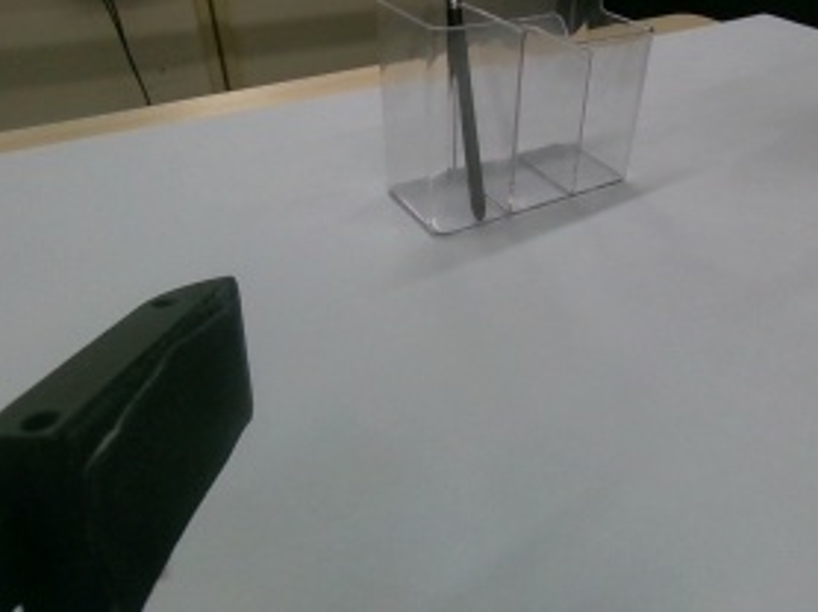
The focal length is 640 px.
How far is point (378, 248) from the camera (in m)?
0.303
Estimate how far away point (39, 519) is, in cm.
5.8
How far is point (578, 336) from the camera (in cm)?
25.7
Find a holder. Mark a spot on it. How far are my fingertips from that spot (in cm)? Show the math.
Where the fingertips would meet: at (535, 301), depth ≈ 11.4 cm
Holder: at (563, 83), depth ≈ 30.0 cm
Forward = object depth - fingertip depth = 30.0 - 11.4 = 18.6 cm
Right of the fingertips ≈ 2.9 cm
Down from the fingertips ≈ -9.0 cm
Straight-line distance = √(forward² + right² + down²) = √(18.6² + 2.9² + (-9.0)²) = 20.9 cm
